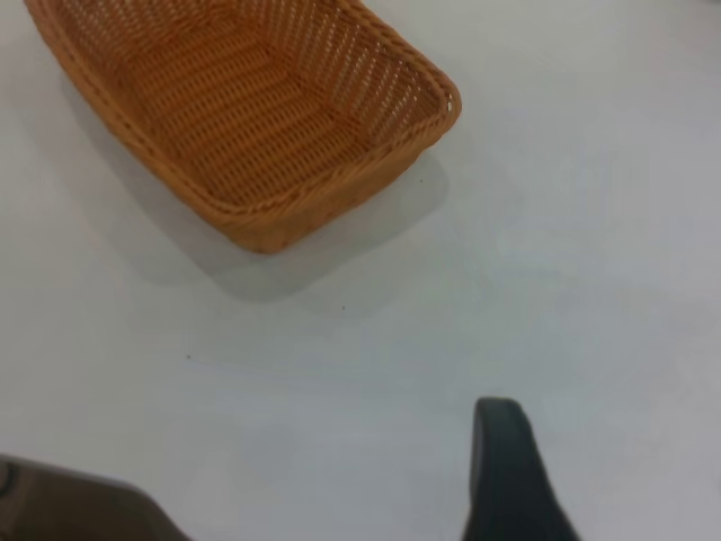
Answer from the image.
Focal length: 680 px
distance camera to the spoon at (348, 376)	Not found
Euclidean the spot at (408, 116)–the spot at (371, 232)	3.5 inches
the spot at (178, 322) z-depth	18.4 inches
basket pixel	(242, 114)
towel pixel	No towel in view
